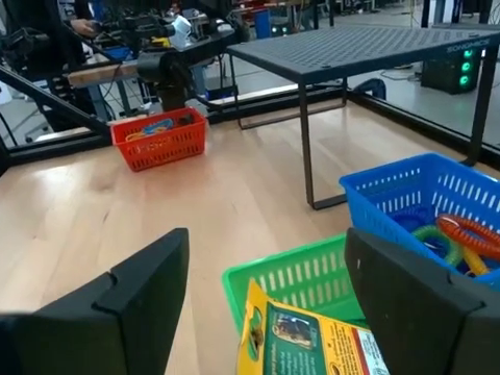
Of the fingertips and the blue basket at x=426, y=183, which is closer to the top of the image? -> The blue basket at x=426, y=183 is closer to the top edge than the fingertips.
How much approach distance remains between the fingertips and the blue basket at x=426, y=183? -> The forward distance from the fingertips along the gripper's pointing direction to the blue basket at x=426, y=183 is 232mm.
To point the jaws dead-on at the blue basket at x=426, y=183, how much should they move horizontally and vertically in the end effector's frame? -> Aligning the claw with the blue basket at x=426, y=183 in the tool frame takes 183mm to the right and 65mm down.
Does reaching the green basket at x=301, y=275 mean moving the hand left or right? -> Compared with the jaws, the green basket at x=301, y=275 is off to the right.
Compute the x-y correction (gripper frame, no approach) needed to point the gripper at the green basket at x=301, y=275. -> Aligning the claw with the green basket at x=301, y=275 in the tool frame takes 36mm to the right and 96mm down.
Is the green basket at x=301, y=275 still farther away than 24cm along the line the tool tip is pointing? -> Nope.
